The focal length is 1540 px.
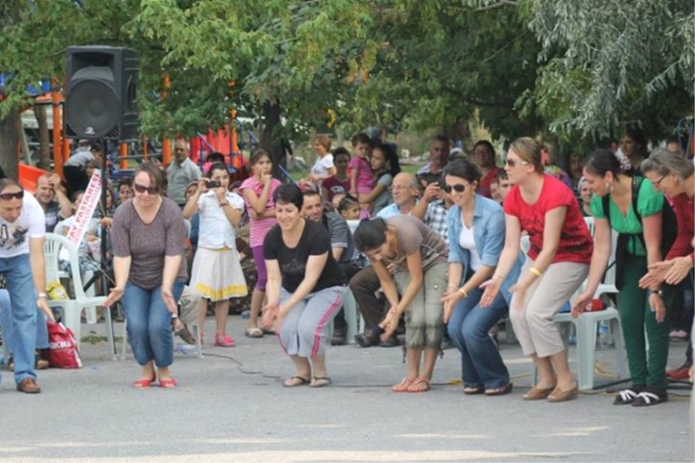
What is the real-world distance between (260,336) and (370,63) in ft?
10.3

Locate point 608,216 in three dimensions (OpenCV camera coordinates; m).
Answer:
(1.77, -0.10, 10.39)

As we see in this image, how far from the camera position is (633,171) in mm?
10492

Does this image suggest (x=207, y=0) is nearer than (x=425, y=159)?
Yes

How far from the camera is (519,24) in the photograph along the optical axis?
53.5ft

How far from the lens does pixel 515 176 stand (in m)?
10.5

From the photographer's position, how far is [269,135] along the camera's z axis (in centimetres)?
2009

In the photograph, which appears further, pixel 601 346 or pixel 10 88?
pixel 10 88

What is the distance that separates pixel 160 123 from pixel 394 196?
513 cm

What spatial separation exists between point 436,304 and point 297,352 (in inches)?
45.0

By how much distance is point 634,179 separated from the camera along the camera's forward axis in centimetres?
1020

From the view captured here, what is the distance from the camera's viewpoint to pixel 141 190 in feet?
38.3

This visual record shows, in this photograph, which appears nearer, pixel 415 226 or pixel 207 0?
pixel 415 226

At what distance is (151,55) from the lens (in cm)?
1917

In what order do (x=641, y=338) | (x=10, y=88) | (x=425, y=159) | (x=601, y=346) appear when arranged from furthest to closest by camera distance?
1. (x=425, y=159)
2. (x=10, y=88)
3. (x=601, y=346)
4. (x=641, y=338)

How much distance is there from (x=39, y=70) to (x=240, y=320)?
436 cm

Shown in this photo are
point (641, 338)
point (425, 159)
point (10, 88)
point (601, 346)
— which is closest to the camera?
point (641, 338)

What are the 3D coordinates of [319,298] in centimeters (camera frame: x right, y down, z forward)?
(-21, 50, 1160)

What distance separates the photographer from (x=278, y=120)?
2003cm

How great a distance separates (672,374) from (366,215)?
5.21 m

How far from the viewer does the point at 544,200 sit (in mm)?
10445

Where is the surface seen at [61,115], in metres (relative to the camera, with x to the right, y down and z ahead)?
(-4.94, -2.00, 26.47)

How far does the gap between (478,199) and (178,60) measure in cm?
827
